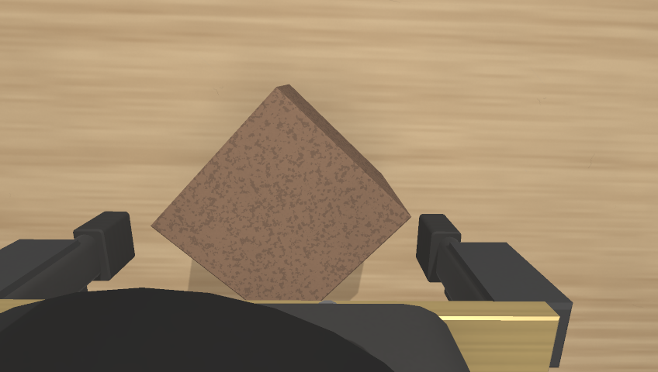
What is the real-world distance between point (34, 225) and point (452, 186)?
256 millimetres

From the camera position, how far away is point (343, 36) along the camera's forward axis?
206 millimetres

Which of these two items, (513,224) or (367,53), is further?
(513,224)

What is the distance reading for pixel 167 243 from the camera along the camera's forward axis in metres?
0.236

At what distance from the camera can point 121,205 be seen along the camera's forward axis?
0.228 meters

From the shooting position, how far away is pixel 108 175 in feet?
0.731

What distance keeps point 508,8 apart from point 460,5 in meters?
0.027

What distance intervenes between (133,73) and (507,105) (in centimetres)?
21.2

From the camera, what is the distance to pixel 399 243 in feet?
0.792

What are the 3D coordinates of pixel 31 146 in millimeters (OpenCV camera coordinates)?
(-171, -23, 217)

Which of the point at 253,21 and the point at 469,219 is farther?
the point at 469,219

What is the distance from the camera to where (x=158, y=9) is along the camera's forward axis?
20.0 cm

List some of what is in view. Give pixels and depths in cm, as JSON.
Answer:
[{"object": "box", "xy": [283, 206], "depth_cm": 15.3}]

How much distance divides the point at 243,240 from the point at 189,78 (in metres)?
0.106

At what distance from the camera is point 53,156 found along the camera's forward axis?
21.9 cm

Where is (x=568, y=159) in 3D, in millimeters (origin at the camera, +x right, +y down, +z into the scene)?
(145, -16, 230)

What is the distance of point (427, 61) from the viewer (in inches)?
8.32

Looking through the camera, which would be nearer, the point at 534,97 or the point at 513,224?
the point at 534,97
